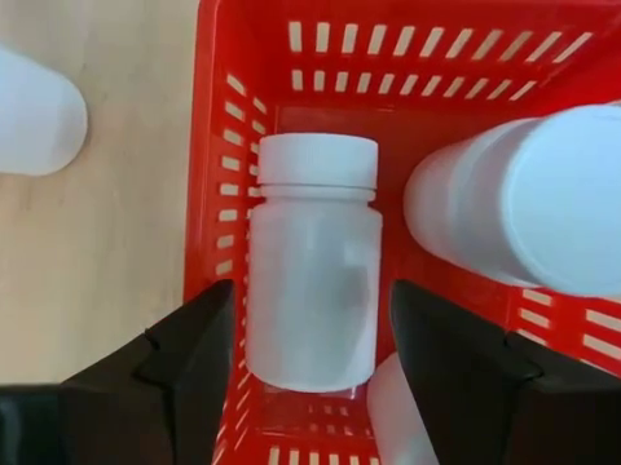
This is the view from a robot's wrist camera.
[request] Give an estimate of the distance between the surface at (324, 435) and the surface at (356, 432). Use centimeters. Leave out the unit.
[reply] 1.2
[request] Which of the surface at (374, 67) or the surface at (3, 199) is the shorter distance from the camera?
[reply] surface at (374, 67)
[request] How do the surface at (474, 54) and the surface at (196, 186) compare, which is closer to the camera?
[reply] surface at (196, 186)
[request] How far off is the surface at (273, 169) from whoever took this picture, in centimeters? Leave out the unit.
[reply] 11.6
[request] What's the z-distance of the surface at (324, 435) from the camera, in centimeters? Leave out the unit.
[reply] 15.8
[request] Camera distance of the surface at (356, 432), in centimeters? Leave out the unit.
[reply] 15.8
